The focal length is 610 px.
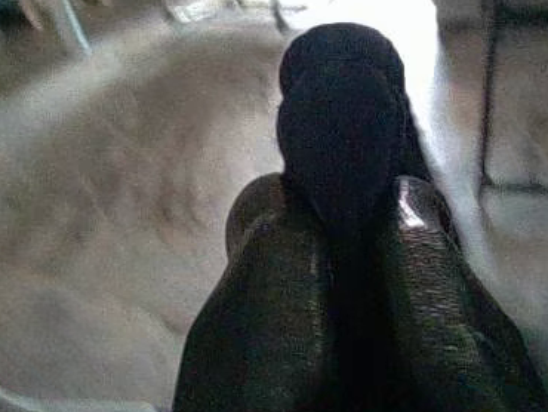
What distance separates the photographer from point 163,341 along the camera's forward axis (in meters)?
1.02

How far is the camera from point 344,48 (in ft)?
0.25

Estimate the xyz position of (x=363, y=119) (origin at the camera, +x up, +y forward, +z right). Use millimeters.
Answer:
(11, 77, 12)

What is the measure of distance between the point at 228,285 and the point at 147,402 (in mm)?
936

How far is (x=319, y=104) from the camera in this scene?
0.254 feet

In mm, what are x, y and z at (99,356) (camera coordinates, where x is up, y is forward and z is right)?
(-250, 1016, -288)

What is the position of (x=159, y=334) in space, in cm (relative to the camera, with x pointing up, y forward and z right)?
(-21.7, 102.8, -19.3)

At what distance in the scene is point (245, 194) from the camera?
9.3 centimetres

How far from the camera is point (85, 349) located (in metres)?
1.03

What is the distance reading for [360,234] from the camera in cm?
7.9

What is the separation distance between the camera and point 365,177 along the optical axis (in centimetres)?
7.8

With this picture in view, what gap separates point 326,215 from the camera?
0.261ft

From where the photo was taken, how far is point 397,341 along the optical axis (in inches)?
2.50
